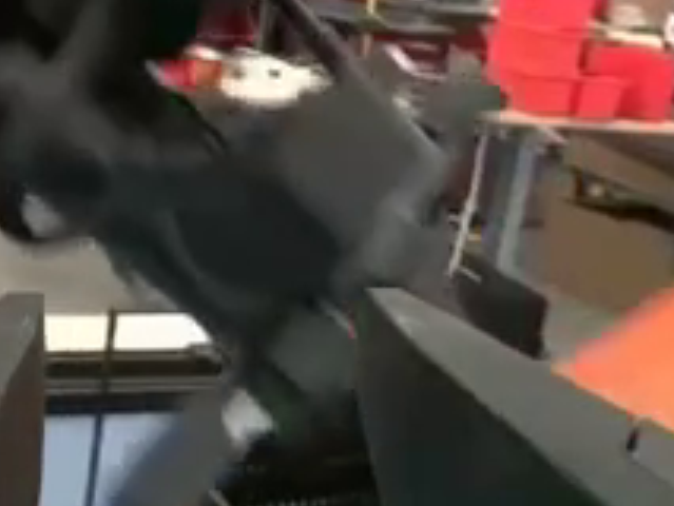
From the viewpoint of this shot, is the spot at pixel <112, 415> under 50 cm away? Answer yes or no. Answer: No.
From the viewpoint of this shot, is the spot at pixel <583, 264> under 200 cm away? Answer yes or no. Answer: No.
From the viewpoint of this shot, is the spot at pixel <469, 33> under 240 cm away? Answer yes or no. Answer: No.
